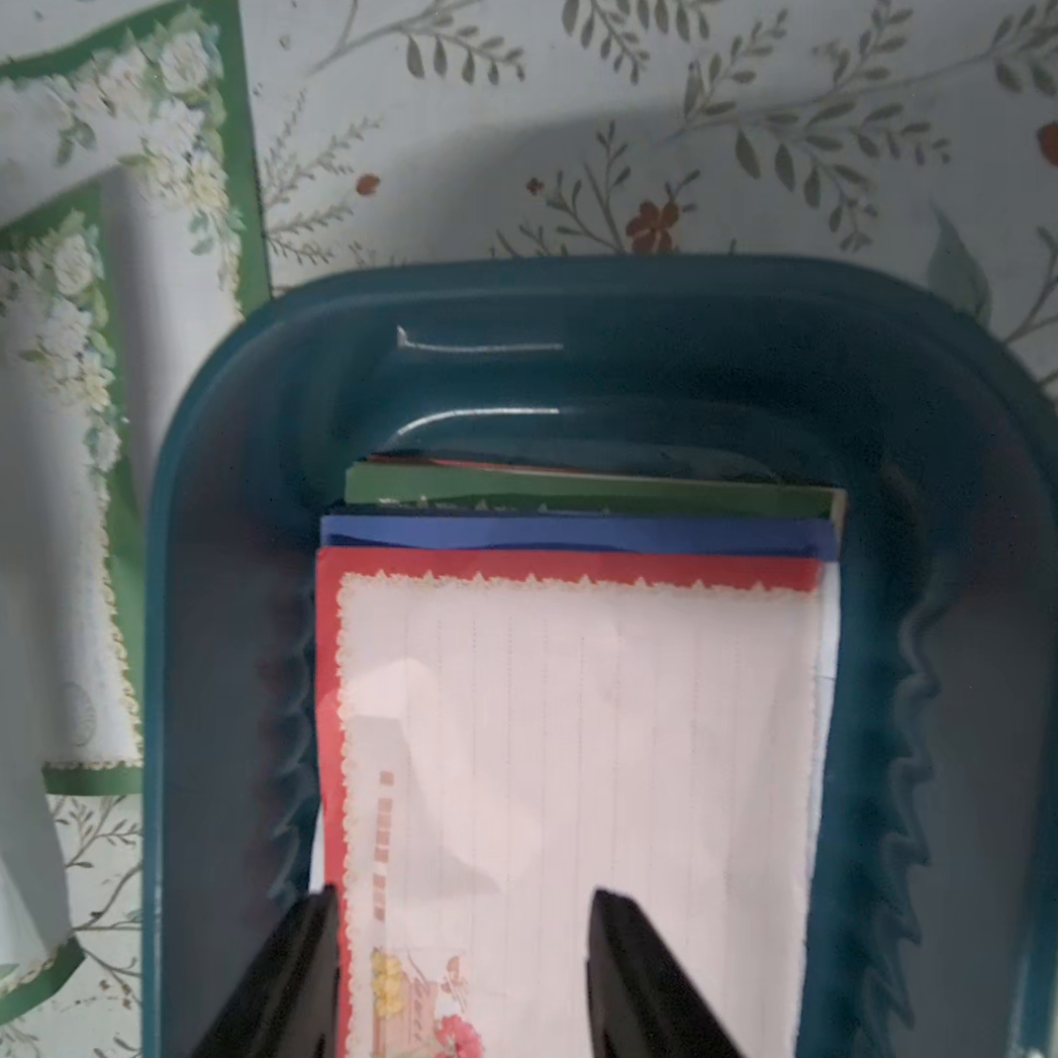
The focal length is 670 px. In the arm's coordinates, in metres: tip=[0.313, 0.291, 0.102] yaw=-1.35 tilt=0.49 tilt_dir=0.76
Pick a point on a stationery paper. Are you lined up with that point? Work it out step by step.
Stationery paper: pixel (570, 752)
Where the gripper would land: (554, 753)
Offset right in the picture ≈ 0.004 m
Offset up in the picture ≈ 0.001 m
Picture right, in the arm's axes = (cos(yaw), sin(yaw)) = (cos(-1.35), sin(-1.35)) = (0.219, -0.976)
Picture up, in the arm's axes = (-sin(yaw), cos(yaw)) = (0.976, 0.219)
Move = offset right × picture right + offset up × picture up = 0.004 × (0.219, -0.976) + 0.001 × (0.976, 0.219) = (0.002, -0.004) m
Goal = tip + move = (0.313, 0.291) + (0.002, -0.004) = (0.315, 0.287) m
Distance to move = √(0.002² + (-0.004)²) = 0.004 m
Lined up (within 0.02 m)? 0.004 < 0.02, so yes
